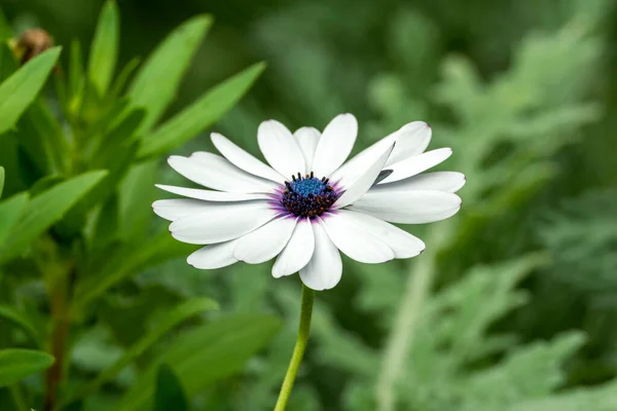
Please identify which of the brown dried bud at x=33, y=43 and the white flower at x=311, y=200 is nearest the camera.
the white flower
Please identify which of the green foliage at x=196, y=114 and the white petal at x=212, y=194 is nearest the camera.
the white petal
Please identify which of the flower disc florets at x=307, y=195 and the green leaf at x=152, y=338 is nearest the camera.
the flower disc florets
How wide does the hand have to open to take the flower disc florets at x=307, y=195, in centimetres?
1.2 cm
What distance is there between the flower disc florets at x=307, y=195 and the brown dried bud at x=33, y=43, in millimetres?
96 mm
